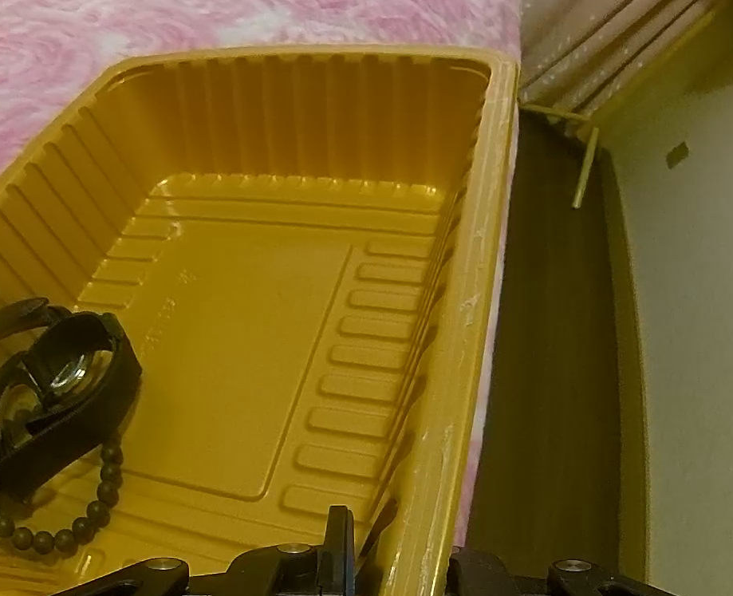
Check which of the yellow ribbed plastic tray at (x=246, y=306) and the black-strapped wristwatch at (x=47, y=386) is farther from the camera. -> the yellow ribbed plastic tray
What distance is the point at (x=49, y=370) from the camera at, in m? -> 0.204 meters
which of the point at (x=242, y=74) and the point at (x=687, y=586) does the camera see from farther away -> the point at (x=687, y=586)
